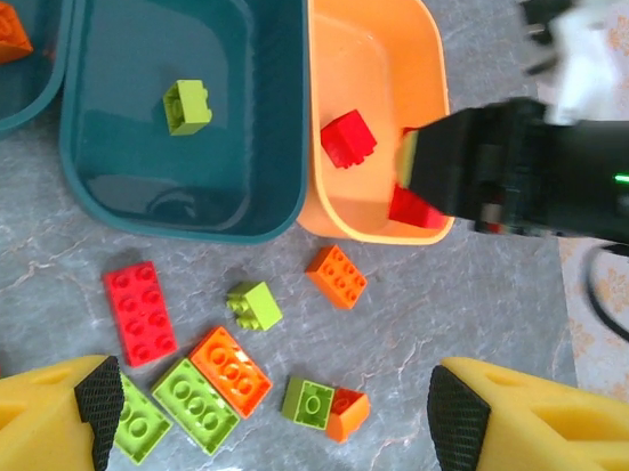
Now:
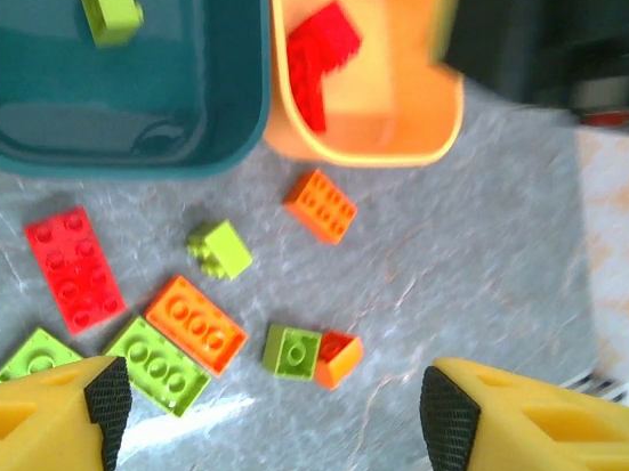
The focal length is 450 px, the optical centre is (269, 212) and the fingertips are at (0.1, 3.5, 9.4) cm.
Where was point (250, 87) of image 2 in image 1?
[291, 174]
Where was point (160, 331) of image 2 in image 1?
[201, 372]
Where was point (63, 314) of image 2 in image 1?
[128, 349]
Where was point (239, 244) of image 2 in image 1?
[272, 302]
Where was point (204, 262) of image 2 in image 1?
[240, 316]
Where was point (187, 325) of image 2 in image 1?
[222, 369]
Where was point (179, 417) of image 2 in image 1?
[210, 454]
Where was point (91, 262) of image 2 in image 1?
[154, 307]
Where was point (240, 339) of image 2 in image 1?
[265, 386]
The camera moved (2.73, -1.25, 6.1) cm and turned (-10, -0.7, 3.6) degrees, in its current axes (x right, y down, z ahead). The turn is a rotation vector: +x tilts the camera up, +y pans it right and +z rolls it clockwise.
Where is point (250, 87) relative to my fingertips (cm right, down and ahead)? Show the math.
In image 1: (291, 174)
Lens distortion: small
With the camera's turn undone = (291, 174) rotated by (10, 0.7, -3.6) degrees = (292, 91)
Disparity in x = 292 − 250 = 42 px
Pixels from centre = 292 − 269 = 23 px
Depth = (focal length × move right − pixels from centre × move ahead) ÷ disparity = (450 × 2.73 − 23 × 6.1) ÷ 42 = (1228.5 − 140.3) ÷ 42 = 1088.2 ÷ 42 = 25.9 cm
Right of the camera = (x − centre x) × depth ÷ focal length = (250 − 269) × 25.9 ÷ 450 = -1.1 cm
Down from the camera = (y − centre y) × depth ÷ focal length = (87 − 212) × 25.9 ÷ 450 = -7.2 cm
From the fingertips = (right, down, depth) − fingertips = (-1.1, -7.2, 25.9) − (0.1, 3.5, 9.4) = (-1.2, -10.7, 16.5) cm
Between the fingers? no
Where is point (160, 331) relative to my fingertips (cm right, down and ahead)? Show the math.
In image 1: (201, 372)
Lens distortion: small
With the camera's turn undone = (201, 372) rotated by (10, 0.7, -3.6) degrees = (217, 291)
Disparity in x = 217 − 160 = 57 px
Pixels from centre = 217 − 269 = -52 px
Depth = (focal length × move right − pixels from centre × move ahead) ÷ disparity = (450 × 2.73 − (-52) × 6.1) ÷ 57 = (1228.5 − (-317.2)) ÷ 57 = 1545.7 ÷ 57 = 27.1 cm
Right of the camera = (x − centre x) × depth ÷ focal length = (160 − 269) × 27.1 ÷ 450 = -6.6 cm
Down from the camera = (y − centre y) × depth ÷ focal length = (331 − 212) × 27.1 ÷ 450 = 7.2 cm
From the fingertips = (right, down, depth) − fingertips = (-6.6, 7.2, 27.1) − (0.1, 3.5, 9.4) = (-6.7, 3.7, 17.7) cm
Between the fingers? no
